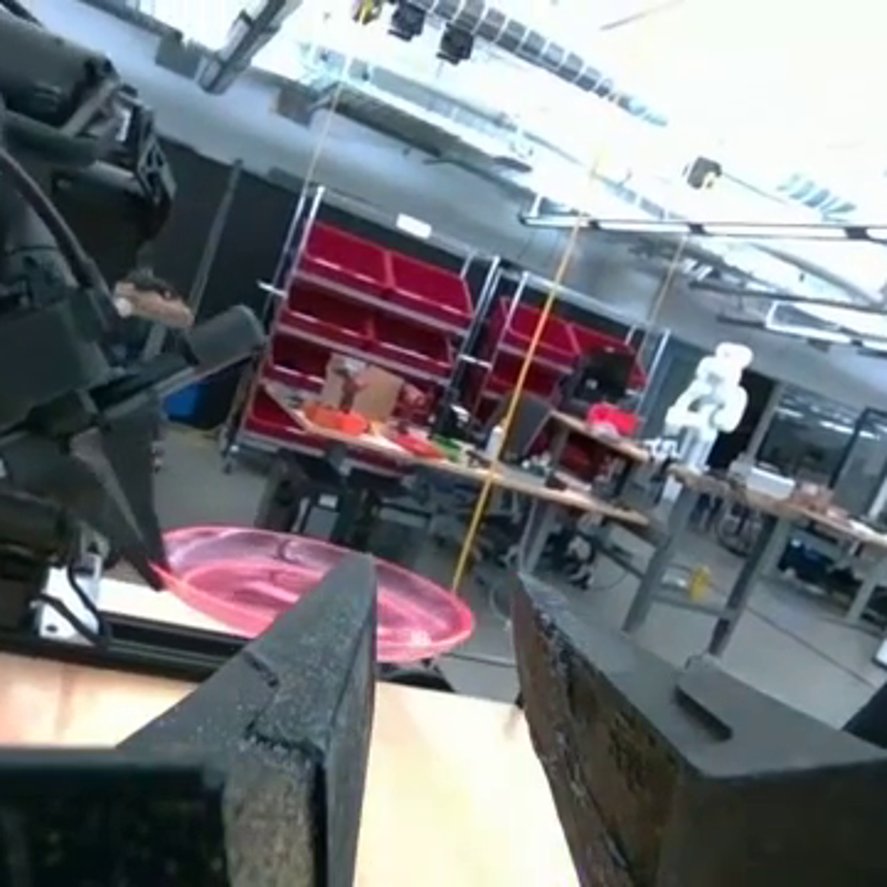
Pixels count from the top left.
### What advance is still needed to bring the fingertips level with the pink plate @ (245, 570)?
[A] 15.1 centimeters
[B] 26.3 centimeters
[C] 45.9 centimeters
[B]

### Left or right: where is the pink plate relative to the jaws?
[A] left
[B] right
[A]

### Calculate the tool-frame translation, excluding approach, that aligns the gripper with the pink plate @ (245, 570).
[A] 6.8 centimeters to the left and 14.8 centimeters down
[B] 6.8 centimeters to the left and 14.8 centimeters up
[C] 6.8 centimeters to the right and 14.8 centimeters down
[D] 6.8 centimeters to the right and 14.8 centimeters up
[A]

